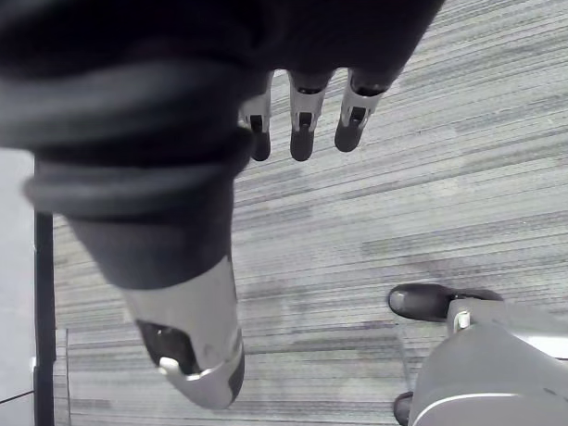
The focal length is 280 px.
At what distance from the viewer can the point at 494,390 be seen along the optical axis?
175 millimetres

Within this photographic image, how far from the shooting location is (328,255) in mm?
623

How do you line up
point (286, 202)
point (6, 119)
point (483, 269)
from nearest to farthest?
point (6, 119)
point (483, 269)
point (286, 202)

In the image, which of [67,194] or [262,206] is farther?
[262,206]

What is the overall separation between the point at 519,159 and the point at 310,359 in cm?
57.8

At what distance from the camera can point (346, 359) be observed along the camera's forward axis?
0.58 m

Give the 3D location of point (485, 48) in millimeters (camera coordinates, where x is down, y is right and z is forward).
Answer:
(-344, 420, 604)

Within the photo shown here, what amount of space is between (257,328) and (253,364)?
0.08 m

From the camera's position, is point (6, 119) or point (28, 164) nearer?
point (6, 119)

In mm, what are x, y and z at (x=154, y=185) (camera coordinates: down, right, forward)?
(-5, -23, 49)

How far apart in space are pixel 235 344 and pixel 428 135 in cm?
64.5

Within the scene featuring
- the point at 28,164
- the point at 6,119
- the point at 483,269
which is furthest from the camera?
the point at 28,164

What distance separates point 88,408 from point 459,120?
1197 mm

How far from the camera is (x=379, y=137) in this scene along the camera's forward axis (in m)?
0.64

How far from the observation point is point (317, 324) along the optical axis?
1.993 feet

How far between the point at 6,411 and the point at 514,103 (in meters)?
1.37

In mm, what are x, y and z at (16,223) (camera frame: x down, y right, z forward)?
(31, -783, 777)

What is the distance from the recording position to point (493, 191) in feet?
1.83

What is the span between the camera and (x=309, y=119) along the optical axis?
0.15m

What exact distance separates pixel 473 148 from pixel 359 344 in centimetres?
46.0

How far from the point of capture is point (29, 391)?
2.284 ft

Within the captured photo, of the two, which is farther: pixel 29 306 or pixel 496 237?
pixel 29 306

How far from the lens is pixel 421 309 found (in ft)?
1.77
